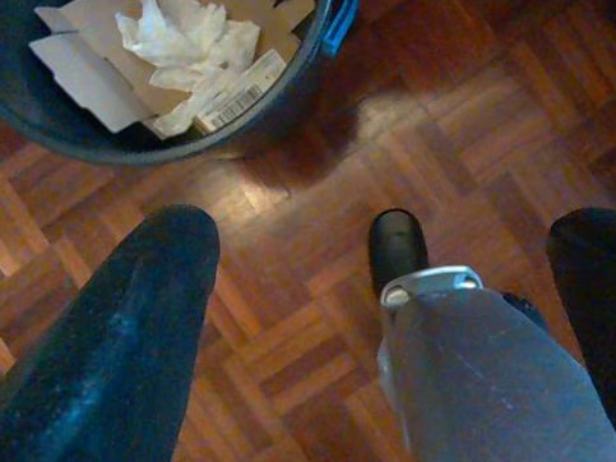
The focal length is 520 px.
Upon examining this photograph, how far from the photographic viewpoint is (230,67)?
19.16 inches

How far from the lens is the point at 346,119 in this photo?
623 millimetres

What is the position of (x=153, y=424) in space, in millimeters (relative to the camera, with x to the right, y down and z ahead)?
(-20, 25, 70)

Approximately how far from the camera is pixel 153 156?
0.338 meters

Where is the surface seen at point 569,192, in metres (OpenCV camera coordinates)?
(0.318, -0.047, 0.596)

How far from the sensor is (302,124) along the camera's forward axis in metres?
0.629

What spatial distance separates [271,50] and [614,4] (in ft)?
1.439

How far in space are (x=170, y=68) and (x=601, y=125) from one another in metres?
0.502

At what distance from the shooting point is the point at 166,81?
49.8 centimetres

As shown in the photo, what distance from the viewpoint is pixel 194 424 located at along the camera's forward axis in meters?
0.653

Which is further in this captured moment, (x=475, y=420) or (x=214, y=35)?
(x=214, y=35)

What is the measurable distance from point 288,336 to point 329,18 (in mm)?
392

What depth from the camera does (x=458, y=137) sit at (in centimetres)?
60.9

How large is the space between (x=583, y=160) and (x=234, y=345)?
48.6 centimetres

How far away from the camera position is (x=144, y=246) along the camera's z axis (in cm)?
7.8

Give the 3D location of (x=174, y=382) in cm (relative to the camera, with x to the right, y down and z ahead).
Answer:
(-1.9, 2.2, 7.7)

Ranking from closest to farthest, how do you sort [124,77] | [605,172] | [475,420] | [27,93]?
1. [475,420]
2. [27,93]
3. [124,77]
4. [605,172]

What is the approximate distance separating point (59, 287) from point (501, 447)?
65.4 cm

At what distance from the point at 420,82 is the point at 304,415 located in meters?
0.434

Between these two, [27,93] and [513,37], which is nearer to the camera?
[27,93]

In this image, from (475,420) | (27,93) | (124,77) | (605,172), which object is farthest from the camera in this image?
(605,172)

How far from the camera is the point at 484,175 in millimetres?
607
